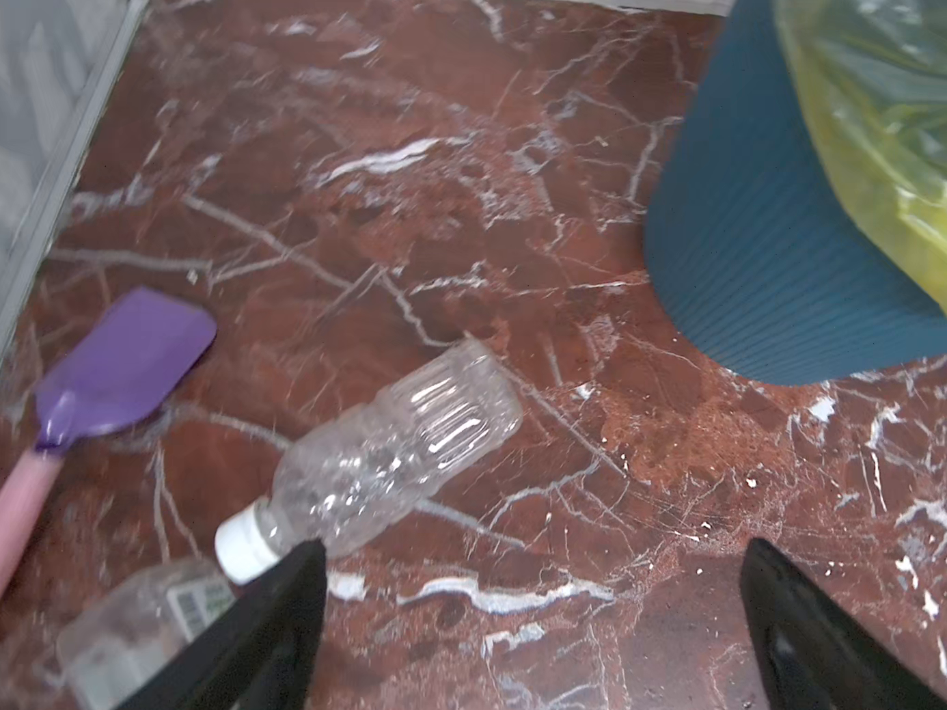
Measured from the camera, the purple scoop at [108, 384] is 0.264 m away.
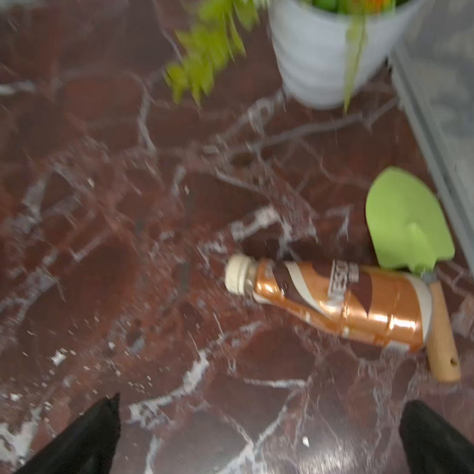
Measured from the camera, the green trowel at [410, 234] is 0.272 m away.
